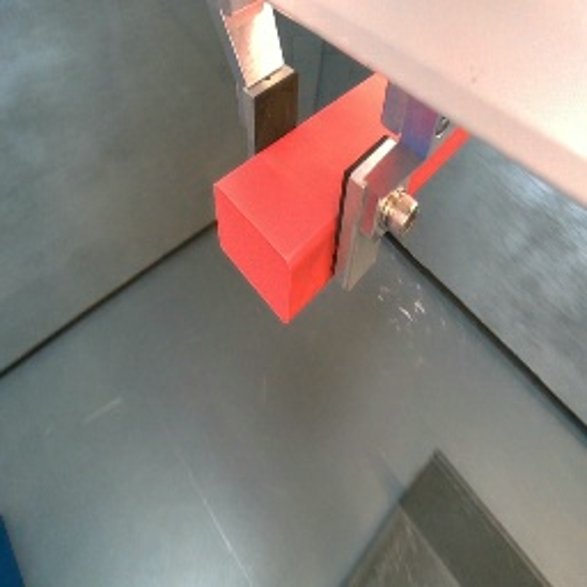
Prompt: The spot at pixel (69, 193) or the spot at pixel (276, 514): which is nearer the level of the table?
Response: It's the spot at pixel (276, 514).

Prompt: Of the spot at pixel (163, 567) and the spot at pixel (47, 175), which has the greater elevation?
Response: The spot at pixel (47, 175) is higher.

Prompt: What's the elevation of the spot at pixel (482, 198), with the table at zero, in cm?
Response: It's 5.6 centimetres up.

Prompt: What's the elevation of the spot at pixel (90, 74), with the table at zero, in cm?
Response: Its height is 10.4 centimetres.

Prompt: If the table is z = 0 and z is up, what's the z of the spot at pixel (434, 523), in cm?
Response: Its height is 1.5 centimetres.

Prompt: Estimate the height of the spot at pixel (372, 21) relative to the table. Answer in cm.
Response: Its height is 23.4 centimetres.

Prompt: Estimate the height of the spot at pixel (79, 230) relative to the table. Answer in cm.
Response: Its height is 4.3 centimetres.

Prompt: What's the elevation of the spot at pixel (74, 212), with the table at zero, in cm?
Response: Its height is 5.2 centimetres.

